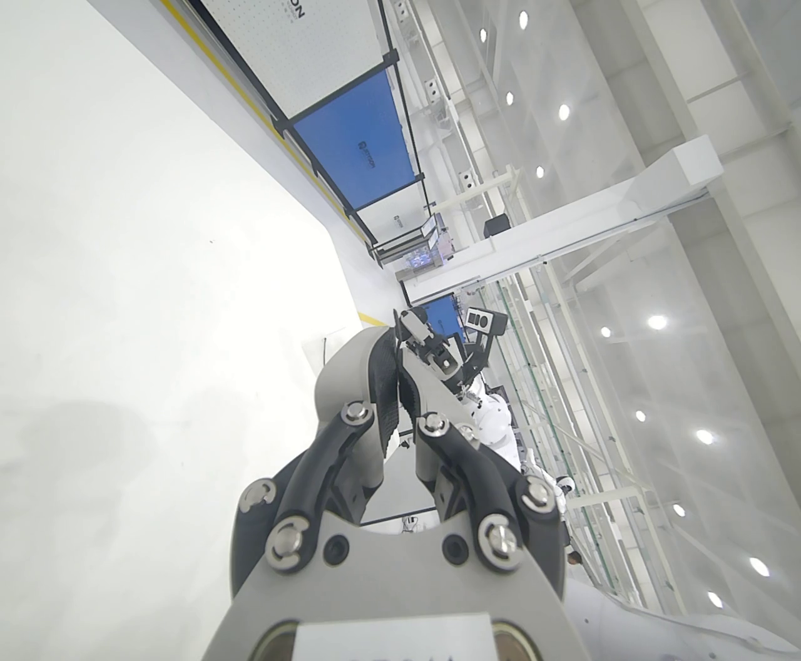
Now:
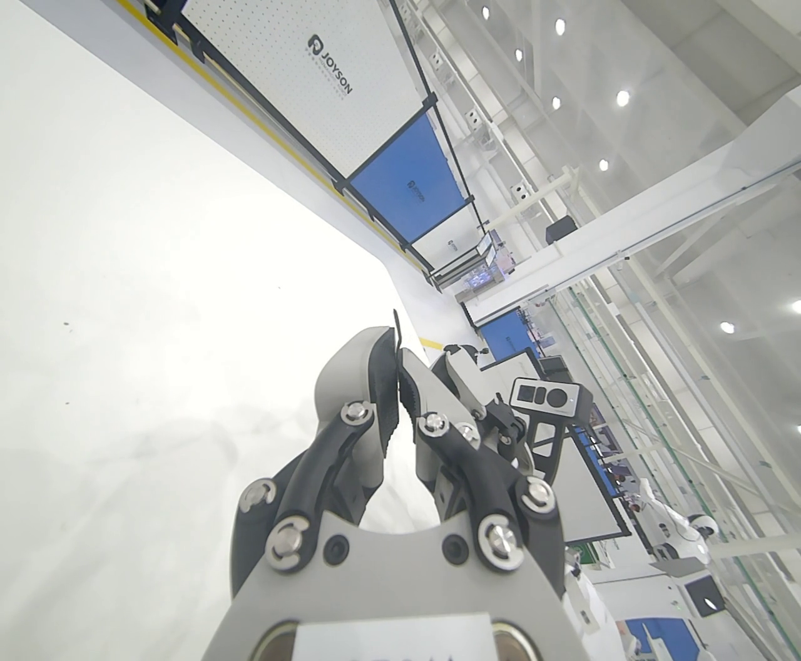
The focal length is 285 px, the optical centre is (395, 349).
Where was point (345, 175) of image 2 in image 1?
[288, 115]
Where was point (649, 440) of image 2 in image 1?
[538, 418]
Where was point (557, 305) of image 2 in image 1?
[485, 295]
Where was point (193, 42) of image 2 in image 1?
out of view
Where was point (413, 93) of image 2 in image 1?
[374, 42]
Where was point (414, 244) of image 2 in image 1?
[359, 212]
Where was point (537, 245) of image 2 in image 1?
[476, 237]
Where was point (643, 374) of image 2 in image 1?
[542, 364]
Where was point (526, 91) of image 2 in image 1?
[485, 76]
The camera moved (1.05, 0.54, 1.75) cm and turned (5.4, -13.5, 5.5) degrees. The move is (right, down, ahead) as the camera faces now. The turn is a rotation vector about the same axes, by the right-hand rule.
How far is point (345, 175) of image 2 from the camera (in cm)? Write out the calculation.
Match in image 1: (288, 115)
Lens distortion: small
With the camera's turn undone = (288, 115) rotated by (-5.4, 13.5, -5.5) degrees = (346, 176)
Parallax in x = 346 - 345 = 1 px, too small to triangulate
Depth ≈ 222.6 cm
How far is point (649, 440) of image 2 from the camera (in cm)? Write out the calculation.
Match in image 1: (538, 418)
Lens distortion: small
With the camera's turn undone = (538, 418) rotated by (-5.4, 13.5, -5.5) degrees = (651, 441)
Parallax in x = 651 - 649 = 2 px, too small to triangulate
Depth ≈ 381.2 cm
